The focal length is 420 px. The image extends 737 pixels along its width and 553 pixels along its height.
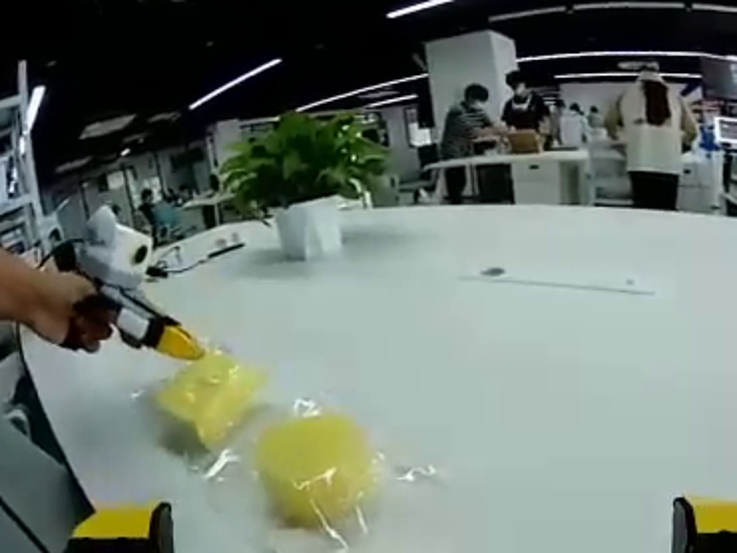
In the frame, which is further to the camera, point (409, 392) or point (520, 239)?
point (520, 239)

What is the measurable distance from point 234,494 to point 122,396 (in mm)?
284

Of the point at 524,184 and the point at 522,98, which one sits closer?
the point at 524,184

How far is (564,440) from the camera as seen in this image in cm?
26.5

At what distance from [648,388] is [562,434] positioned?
0.341 ft

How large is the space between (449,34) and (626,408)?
18.800 feet

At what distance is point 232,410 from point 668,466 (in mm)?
363

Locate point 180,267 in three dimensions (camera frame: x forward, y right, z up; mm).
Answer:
(1193, -575, 39)

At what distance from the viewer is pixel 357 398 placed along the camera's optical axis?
376 mm

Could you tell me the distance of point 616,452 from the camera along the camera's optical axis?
0.237 m

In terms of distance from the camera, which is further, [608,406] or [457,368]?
[457,368]

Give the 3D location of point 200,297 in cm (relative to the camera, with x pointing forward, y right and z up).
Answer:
(84.5, -35.9, -3.7)

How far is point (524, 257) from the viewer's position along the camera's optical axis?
734 millimetres

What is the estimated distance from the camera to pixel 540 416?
11.80 inches

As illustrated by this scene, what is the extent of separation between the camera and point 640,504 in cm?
18.7

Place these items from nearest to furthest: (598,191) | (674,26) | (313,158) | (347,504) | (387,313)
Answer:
(347,504)
(387,313)
(313,158)
(598,191)
(674,26)

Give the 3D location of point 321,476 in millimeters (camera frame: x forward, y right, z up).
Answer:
(236, -31, -121)

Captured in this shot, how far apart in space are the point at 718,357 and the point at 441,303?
0.373 metres

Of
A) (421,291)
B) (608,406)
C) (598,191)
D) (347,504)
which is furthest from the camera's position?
(598,191)

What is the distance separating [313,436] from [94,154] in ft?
22.499

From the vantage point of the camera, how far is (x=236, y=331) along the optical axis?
61.3cm

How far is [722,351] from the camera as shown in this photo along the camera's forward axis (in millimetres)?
318

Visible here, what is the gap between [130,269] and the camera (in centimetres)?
41.3
